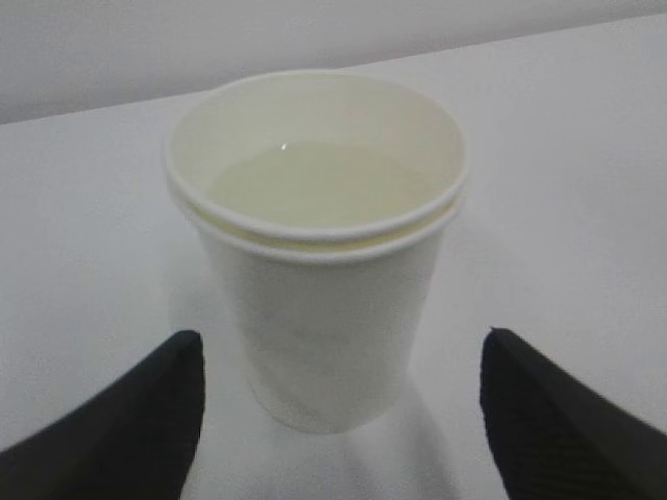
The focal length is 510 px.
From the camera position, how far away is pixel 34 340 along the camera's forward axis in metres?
0.189

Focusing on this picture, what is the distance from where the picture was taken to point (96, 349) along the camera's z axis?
185 mm

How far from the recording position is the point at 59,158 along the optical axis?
0.293 metres

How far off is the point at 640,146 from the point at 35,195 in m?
0.322

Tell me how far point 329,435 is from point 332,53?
0.317 meters

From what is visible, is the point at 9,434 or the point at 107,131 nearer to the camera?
the point at 9,434

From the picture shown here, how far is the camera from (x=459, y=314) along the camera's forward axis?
0.193 meters

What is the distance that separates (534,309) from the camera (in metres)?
0.193

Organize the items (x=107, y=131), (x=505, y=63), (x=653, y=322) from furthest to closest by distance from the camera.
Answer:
(x=505, y=63) > (x=107, y=131) > (x=653, y=322)

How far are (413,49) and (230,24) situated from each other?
0.498 feet

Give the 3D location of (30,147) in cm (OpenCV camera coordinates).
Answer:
(-17.7, -5.0, 30.3)

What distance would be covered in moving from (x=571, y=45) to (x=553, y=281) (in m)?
0.282

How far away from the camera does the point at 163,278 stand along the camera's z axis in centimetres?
21.4

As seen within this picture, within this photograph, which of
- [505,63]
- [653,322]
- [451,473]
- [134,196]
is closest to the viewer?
[451,473]

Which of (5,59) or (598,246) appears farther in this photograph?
(5,59)

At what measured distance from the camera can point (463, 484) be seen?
5.64 inches

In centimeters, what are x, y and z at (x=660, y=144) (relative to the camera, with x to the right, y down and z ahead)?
(18.0, -4.9, 28.5)

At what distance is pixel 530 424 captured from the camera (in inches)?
3.53

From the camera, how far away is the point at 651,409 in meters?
0.159

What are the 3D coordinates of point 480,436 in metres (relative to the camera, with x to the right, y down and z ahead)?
(0.044, 0.061, 0.154)

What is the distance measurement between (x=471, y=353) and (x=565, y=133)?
178mm

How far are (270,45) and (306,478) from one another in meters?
0.315

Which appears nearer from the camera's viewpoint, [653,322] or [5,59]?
[653,322]
